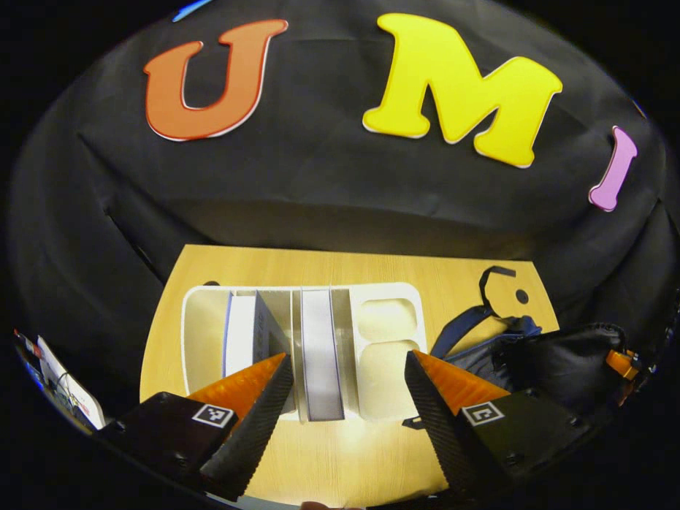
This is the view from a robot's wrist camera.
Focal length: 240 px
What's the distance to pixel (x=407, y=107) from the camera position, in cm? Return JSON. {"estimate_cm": 28.2}
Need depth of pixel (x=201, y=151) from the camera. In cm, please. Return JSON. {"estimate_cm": 35.3}
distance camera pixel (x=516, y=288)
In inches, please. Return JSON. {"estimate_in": 20.5}
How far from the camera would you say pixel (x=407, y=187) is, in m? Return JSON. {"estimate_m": 0.414}
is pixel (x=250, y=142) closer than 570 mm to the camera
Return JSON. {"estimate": true}
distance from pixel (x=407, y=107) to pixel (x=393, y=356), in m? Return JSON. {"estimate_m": 0.411}
